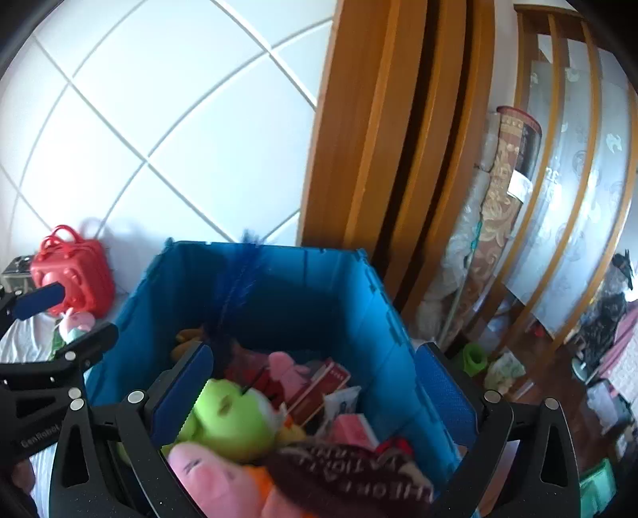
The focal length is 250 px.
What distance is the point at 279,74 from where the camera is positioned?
1.525 ft

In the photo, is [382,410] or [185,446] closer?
[185,446]

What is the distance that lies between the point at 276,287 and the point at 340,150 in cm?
34.6

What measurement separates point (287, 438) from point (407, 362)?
7.56 inches

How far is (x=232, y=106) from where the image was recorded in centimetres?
48.5

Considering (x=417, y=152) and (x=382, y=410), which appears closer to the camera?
(x=382, y=410)

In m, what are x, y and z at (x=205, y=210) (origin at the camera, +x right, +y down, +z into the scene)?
(-0.302, -0.173, 0.622)

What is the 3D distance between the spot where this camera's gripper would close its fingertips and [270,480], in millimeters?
168

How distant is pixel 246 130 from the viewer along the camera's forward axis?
0.534m

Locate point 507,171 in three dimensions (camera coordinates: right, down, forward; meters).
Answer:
(0.676, -0.354, 0.613)

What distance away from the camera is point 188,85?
414mm

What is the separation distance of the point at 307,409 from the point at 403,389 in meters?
0.176

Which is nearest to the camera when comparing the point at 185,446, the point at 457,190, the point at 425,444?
the point at 185,446

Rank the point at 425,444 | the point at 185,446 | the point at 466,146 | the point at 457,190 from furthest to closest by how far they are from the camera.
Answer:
the point at 457,190
the point at 466,146
the point at 425,444
the point at 185,446

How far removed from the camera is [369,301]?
0.408m

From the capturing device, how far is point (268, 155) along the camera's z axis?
589 mm

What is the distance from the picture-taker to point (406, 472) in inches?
6.95

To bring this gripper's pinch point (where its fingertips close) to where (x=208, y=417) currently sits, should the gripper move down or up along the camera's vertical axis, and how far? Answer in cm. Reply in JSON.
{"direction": "down", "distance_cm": 10.8}

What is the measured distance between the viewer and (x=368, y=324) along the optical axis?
0.400 meters

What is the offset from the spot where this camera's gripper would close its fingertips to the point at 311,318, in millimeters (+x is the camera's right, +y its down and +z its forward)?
(-9, 72, 443)

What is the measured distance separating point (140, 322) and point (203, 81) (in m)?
0.559

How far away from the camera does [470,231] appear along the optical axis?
73.6cm

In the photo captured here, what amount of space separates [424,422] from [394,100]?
605 mm

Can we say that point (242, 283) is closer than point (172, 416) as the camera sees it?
No

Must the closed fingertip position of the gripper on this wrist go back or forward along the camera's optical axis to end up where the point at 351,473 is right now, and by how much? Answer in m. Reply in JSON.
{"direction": "forward", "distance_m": 0.055}

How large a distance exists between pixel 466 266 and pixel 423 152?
0.472 m

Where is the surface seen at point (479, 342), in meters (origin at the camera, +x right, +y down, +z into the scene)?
(0.844, 0.361, 1.017)
